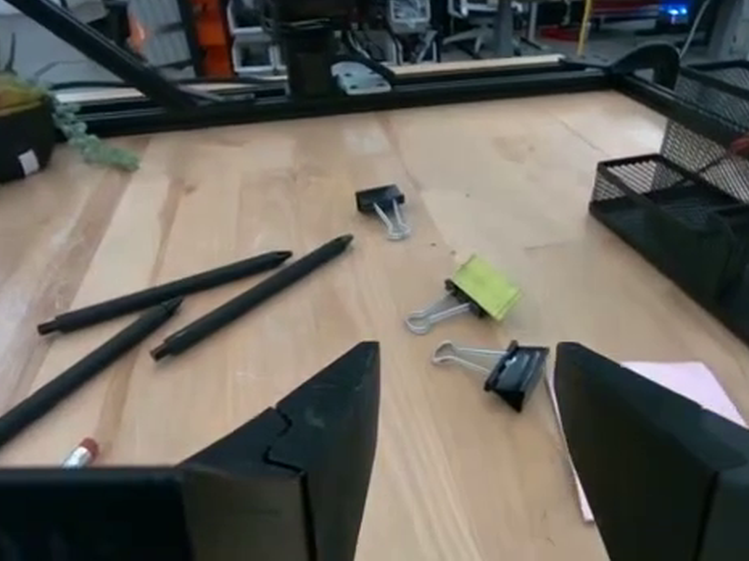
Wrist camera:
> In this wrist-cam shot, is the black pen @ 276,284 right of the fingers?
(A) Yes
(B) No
(B)
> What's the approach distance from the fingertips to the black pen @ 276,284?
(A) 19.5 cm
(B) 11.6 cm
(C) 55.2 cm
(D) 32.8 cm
(A)
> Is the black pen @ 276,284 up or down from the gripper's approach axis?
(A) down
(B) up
(A)
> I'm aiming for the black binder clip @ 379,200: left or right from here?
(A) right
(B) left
(B)
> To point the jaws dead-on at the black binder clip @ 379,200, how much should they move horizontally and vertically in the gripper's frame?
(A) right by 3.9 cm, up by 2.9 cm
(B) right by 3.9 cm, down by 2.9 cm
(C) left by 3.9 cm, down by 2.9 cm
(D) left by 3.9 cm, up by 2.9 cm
(C)
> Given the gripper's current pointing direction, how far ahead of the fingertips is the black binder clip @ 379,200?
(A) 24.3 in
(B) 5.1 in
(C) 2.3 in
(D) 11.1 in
(D)
